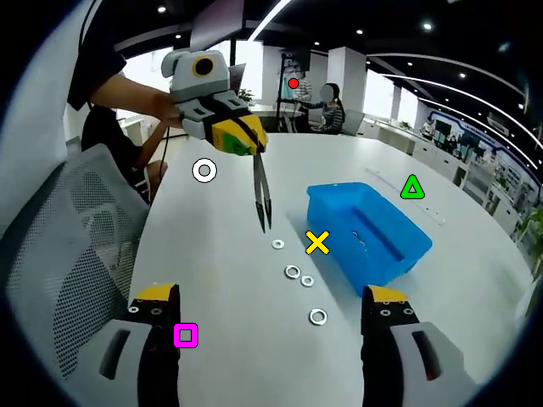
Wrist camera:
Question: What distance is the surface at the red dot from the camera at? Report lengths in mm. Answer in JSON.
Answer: {"result_mm": 1663}

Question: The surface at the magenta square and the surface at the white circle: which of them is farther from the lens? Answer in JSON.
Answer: {"result": "surface at the white circle"}

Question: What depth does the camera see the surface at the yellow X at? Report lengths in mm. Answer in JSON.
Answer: {"result_mm": 239}

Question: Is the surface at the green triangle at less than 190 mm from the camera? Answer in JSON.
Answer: {"result": false}

